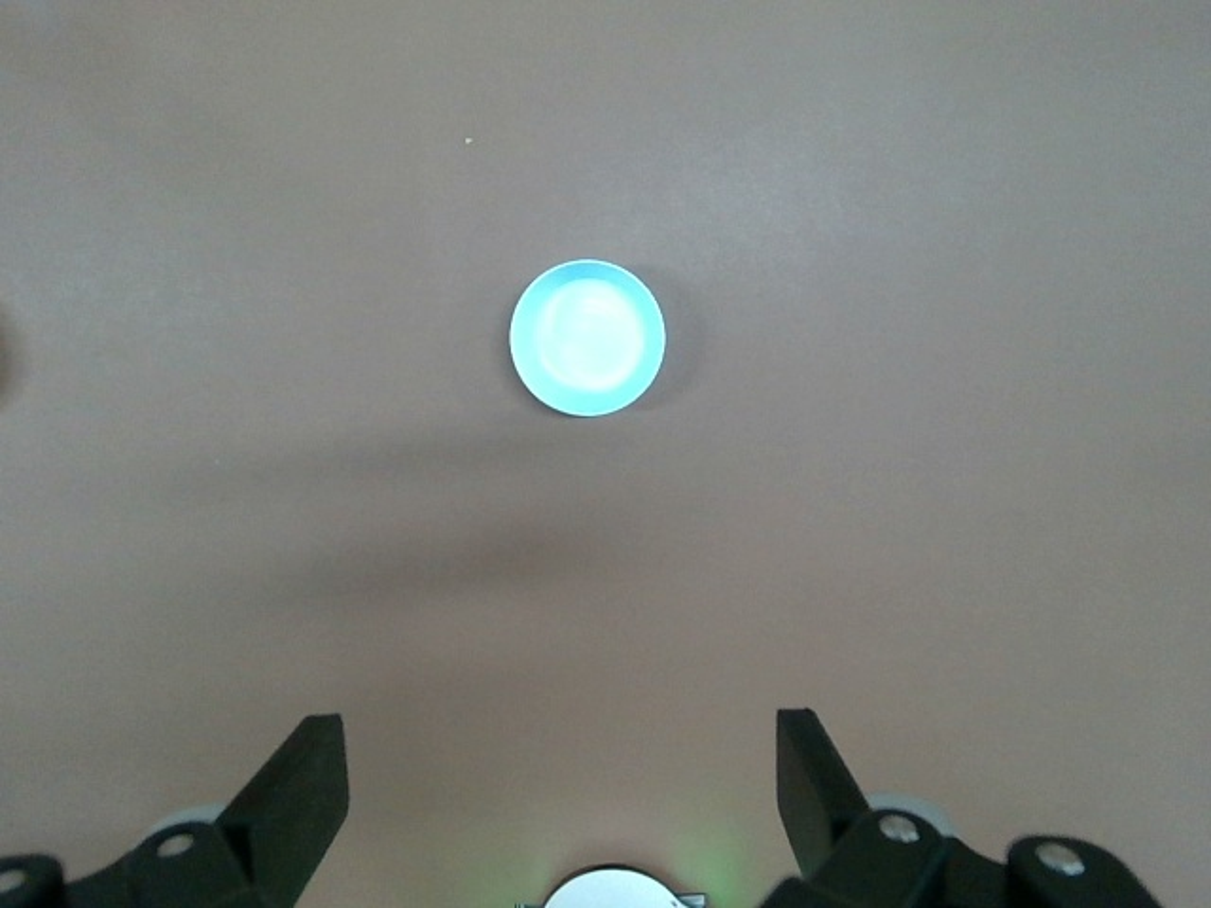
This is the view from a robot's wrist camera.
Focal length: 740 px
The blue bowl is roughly 12.2 centimeters across.
